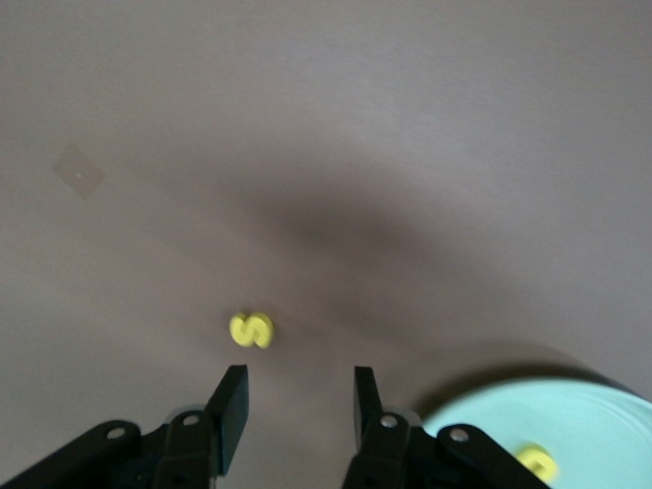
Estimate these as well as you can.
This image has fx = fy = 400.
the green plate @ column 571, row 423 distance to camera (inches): 9.3
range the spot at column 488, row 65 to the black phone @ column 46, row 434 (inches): Black phone not visible
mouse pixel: Mouse not visible
